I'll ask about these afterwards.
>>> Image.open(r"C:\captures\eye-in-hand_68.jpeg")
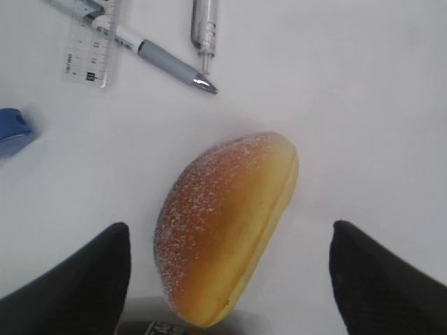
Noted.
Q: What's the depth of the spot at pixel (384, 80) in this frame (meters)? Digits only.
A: 0.214
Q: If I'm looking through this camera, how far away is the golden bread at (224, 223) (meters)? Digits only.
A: 0.168
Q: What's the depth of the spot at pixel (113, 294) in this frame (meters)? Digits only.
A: 0.104
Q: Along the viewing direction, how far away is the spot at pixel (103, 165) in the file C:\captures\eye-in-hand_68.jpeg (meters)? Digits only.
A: 0.227
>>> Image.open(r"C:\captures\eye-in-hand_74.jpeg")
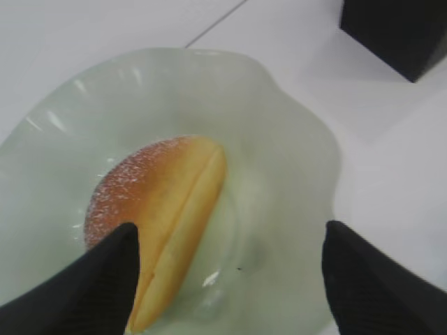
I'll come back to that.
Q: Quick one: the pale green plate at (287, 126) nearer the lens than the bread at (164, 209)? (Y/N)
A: N
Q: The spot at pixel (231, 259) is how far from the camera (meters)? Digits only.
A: 0.217
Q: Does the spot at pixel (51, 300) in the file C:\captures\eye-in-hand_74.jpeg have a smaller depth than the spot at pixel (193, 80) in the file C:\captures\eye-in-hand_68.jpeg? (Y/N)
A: Y
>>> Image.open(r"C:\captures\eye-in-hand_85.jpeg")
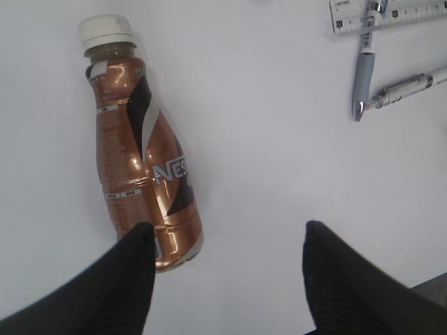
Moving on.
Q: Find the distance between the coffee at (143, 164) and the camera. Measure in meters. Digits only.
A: 0.209
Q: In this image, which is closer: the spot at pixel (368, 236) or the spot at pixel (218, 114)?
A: spot at pixel (218, 114)
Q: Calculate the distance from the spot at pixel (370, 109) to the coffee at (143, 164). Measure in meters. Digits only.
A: 0.199
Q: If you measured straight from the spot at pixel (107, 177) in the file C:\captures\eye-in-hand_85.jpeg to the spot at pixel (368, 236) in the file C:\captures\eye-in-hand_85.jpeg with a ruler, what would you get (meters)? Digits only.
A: 0.233
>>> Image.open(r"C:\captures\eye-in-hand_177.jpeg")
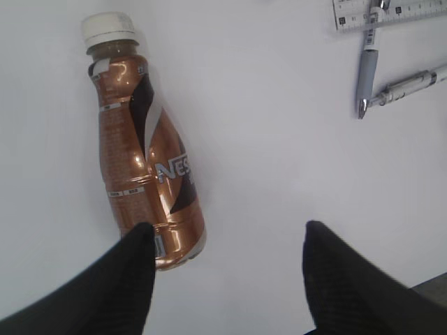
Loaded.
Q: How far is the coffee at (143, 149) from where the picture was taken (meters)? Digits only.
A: 0.209
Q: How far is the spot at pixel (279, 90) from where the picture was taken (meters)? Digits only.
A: 0.276
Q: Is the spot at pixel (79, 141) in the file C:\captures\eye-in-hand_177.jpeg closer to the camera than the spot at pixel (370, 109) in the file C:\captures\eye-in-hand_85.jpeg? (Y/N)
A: Y
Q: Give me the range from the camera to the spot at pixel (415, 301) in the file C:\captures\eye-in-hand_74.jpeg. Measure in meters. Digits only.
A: 0.072
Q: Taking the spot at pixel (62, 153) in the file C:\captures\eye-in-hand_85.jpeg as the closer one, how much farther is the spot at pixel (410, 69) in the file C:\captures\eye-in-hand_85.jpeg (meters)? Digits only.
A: 0.047
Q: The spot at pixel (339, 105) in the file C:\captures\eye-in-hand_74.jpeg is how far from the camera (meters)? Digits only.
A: 0.233
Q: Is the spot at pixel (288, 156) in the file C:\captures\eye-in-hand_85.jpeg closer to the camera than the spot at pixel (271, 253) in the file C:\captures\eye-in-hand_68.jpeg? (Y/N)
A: N
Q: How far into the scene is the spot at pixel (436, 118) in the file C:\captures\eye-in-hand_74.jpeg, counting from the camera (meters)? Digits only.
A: 0.218
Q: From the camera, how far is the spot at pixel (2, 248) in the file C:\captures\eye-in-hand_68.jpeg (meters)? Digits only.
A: 0.236
